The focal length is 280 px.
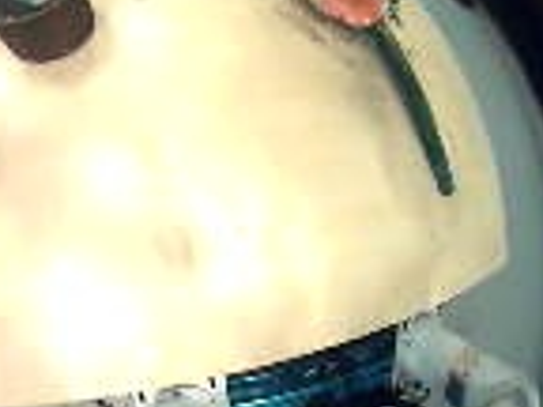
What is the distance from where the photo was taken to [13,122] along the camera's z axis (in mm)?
253

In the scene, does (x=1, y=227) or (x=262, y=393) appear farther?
(x=262, y=393)

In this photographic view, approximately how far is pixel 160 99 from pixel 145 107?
2.0 cm

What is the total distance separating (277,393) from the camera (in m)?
0.419

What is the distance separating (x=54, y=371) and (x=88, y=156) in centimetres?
28.2

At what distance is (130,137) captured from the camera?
310mm

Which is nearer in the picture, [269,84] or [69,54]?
[69,54]

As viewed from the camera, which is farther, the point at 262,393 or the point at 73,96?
the point at 262,393

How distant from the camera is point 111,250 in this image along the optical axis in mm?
286

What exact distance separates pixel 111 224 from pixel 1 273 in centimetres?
15.6

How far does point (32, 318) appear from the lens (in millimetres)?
232

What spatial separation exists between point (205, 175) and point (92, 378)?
0.292 metres

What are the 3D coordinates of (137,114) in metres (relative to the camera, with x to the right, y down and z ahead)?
(-0.138, -0.110, 0.317)

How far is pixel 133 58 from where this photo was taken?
0.325 m

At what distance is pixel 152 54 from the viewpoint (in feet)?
1.097

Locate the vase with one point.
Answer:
[39,1]

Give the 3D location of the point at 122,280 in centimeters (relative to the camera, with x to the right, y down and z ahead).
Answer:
(-16.1, 8.4, 28.8)

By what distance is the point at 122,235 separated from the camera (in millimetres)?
293
